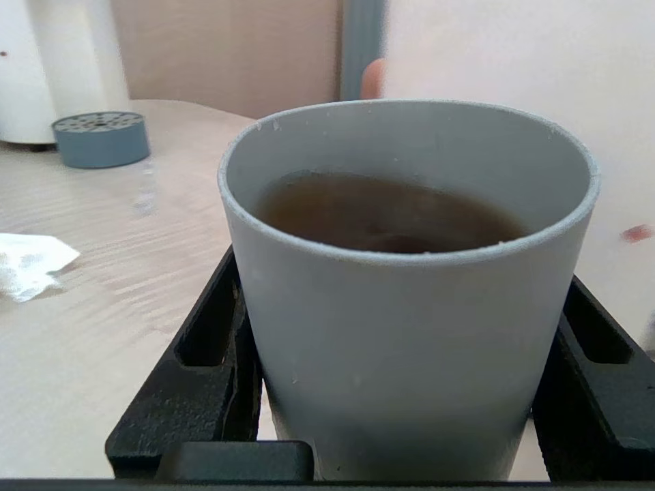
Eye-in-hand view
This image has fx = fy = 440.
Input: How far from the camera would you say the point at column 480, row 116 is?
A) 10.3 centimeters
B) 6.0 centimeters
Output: A)
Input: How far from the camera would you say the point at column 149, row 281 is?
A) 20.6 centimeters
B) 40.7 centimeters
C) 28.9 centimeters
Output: B)
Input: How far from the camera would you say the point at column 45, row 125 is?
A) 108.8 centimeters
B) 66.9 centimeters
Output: B)
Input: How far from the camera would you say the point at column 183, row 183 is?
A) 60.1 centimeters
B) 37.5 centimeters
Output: A)
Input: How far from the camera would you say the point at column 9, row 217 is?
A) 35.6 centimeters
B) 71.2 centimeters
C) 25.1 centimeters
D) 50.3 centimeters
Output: D)
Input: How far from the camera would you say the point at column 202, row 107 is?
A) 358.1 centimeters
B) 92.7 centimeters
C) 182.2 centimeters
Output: B)
